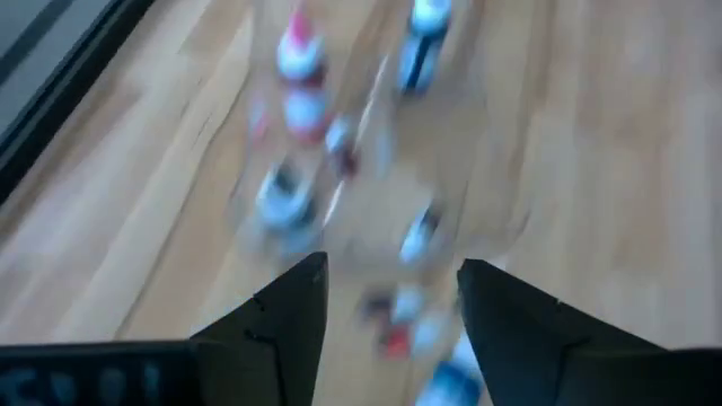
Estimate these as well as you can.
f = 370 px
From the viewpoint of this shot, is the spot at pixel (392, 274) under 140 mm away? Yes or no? no
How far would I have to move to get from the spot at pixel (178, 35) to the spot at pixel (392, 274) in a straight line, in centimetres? 32.5 cm
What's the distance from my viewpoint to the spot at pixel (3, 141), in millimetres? 297 mm
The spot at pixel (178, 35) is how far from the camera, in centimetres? 37.3 cm
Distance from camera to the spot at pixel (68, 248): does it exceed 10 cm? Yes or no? yes
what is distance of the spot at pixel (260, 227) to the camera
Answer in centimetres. 30.2 cm
